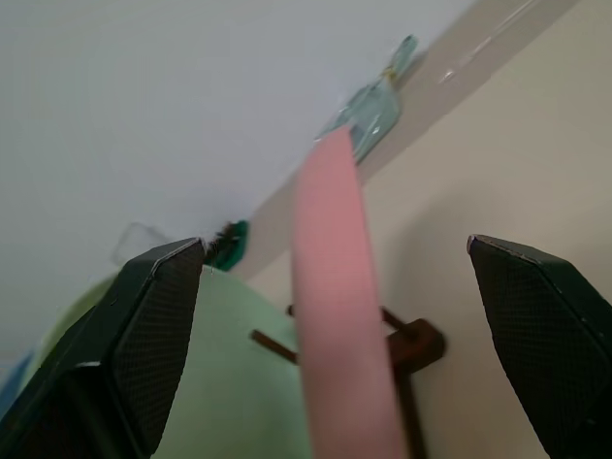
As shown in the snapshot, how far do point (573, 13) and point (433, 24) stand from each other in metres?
0.241

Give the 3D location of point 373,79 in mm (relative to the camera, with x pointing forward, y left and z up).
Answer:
(610, -108, 239)

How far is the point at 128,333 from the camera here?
0.198 ft

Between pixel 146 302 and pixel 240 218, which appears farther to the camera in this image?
pixel 240 218

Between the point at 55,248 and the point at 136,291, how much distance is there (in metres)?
0.857

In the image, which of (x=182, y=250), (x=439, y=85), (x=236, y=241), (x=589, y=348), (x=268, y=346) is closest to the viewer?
(x=589, y=348)

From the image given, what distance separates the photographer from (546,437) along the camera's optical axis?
2.83 inches

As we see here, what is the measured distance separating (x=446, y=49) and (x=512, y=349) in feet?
1.779

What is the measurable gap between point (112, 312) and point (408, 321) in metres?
0.247

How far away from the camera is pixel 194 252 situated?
94mm

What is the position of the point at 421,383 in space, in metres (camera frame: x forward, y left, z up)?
(0.243, -0.073, -0.098)

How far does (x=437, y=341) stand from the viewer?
24.0 cm

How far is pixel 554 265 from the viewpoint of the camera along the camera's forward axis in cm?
7.3

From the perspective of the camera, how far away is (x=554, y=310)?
0.068m

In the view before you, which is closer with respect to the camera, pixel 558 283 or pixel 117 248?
pixel 558 283

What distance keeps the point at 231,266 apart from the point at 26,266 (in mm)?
478

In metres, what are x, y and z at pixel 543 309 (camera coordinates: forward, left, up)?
(0.071, -0.044, -0.015)

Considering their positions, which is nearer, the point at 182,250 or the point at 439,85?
the point at 182,250

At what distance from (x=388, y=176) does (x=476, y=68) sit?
0.515 ft

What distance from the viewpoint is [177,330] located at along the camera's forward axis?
80 millimetres

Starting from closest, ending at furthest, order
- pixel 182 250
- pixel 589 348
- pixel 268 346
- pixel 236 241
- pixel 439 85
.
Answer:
pixel 589 348, pixel 182 250, pixel 268 346, pixel 439 85, pixel 236 241

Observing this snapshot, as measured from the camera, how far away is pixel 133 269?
0.073 meters

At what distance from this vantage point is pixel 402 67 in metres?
0.551
